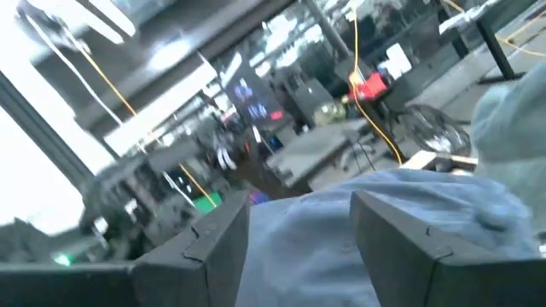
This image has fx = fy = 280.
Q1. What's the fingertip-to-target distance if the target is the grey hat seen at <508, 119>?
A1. Around 298 millimeters to the grey hat seen at <508, 119>.

